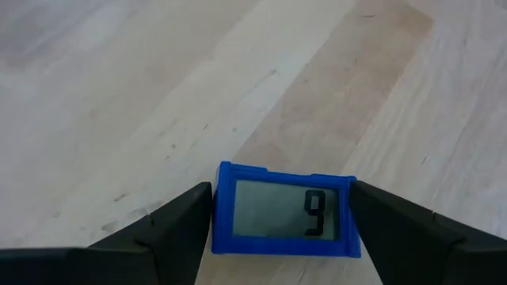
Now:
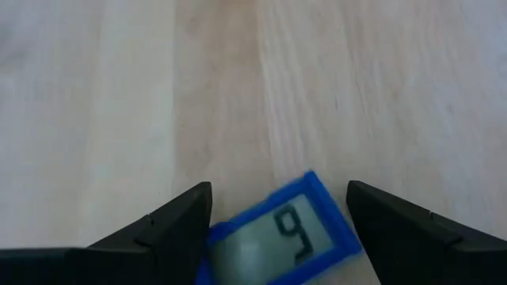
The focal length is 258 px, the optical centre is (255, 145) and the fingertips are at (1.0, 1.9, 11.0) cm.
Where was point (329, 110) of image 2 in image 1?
[416, 160]
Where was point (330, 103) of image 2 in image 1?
[421, 156]
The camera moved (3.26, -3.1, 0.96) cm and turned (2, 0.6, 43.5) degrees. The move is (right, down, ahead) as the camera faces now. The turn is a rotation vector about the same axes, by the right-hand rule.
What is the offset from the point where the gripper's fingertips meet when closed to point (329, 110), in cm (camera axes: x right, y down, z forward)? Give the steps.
In image 1: (416, 160)
Lens distortion: small
Without the rotation = (416, 160) rotated by (-2, -0.6, -43.5) degrees = (381, 55)
Parallax in y = 55 − 110 = -55 px
Pixels from centre = 55 − 145 = -90 px
Depth = (focal length × move down − pixels from centre × move ahead) / parallax = (258 × (-3.1) − (-90) × 0.96) / (-55) = (-799.8 − (-86.4)) / (-55) = -713.4 / (-55) = 13.0 cm
Right of the camera = (x − centre x) × depth / focal length = (329 − 255) × 13.0 / 258 = 3.7 cm
Down from the camera = (y − centre y) × depth / focal length = (110 − 145) × 13.0 / 258 = -1.8 cm
Offset = (right, down, depth) − fingertips = (3.7, -1.8, 13.0) − (1.0, 1.9, 11.0) = (2.7, -3.7, 2.0) cm
Between the fingers? no
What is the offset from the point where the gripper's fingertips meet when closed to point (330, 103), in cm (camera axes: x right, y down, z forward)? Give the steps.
In image 1: (421, 156)
Lens distortion: small
Without the rotation = (421, 156) rotated by (-2, -0.6, -43.5) degrees = (382, 49)
Parallax in y = 49 − 103 = -54 px
Pixels from centre = 49 − 145 = -96 px
Depth = (focal length × move down − pixels from centre × move ahead) / parallax = (258 × (-3.1) − (-96) × 0.96) / (-54) = (-799.8 − (-92.16)) / (-54) = -707.64 / (-54) = 13.1 cm
Right of the camera = (x − centre x) × depth / focal length = (330 − 255) × 13.1 / 258 = 3.8 cm
Down from the camera = (y − centre y) × depth / focal length = (103 − 145) × 13.1 / 258 = -2.1 cm
Offset = (right, down, depth) − fingertips = (3.8, -2.1, 13.1) − (1.0, 1.9, 11.0) = (2.8, -4.0, 2.1) cm
Between the fingers? no
